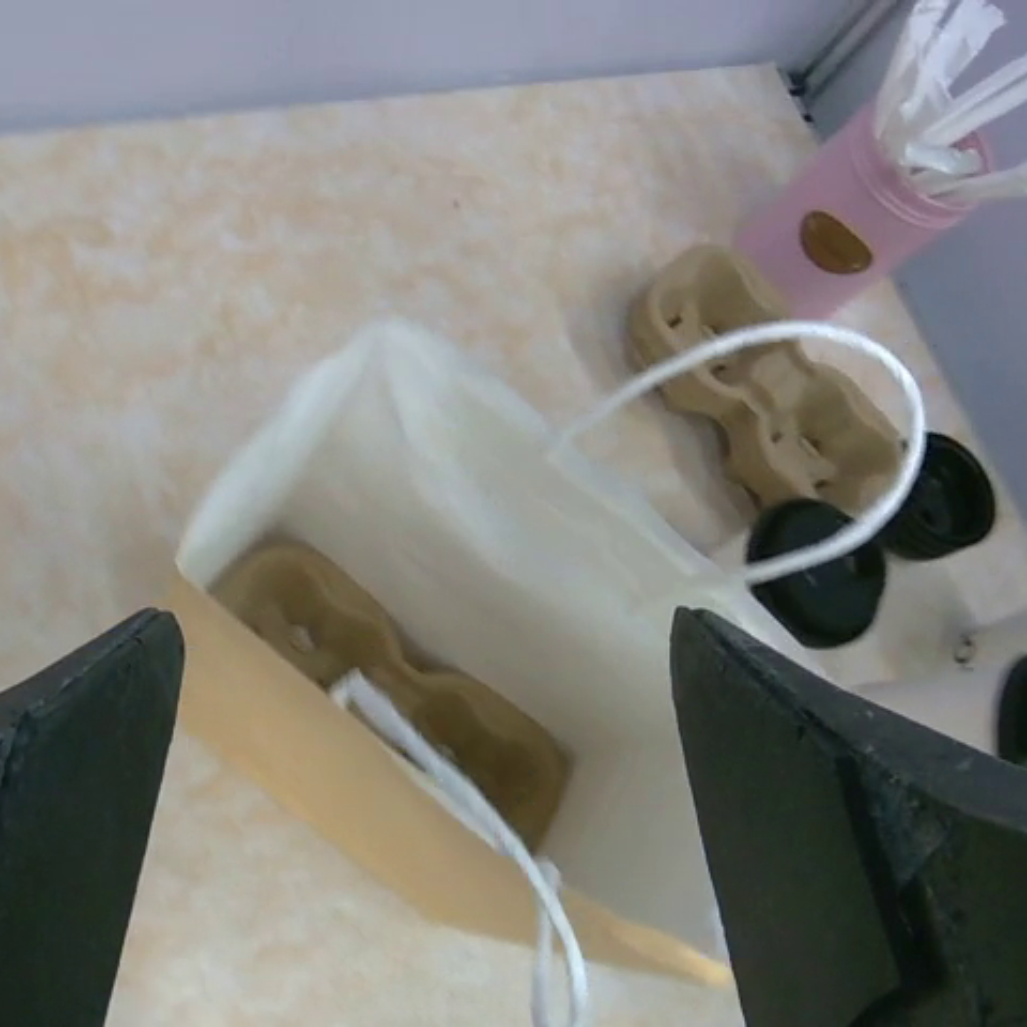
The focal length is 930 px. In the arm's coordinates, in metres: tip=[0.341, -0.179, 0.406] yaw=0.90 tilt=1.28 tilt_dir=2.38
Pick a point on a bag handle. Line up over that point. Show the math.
Bag handle: at (690, 362)
Where the gripper would land: (209, 818)
Error right in the picture ~ 0.250 m
Error up in the picture ~ 0.258 m
Picture right, in the arm's axes = (cos(yaw), sin(yaw)) = (cos(0.90), sin(0.90)) = (0.622, 0.783)
Picture up, in the arm's axes = (-sin(yaw), cos(yaw)) = (-0.783, 0.622)
Move = error right * picture right + error up * picture up = 0.250 * (0.622, 0.783) + 0.258 * (-0.783, 0.622) = (-0.047, 0.356) m
Target = tip + move = (0.341, -0.179) + (-0.047, 0.356) = (0.294, 0.177) m
Length of the move = sqrt((-0.047)**2 + 0.356**2) = 0.359 m
Lined up before moving (within 0.02 m)? 0.359 >= 0.02, so no
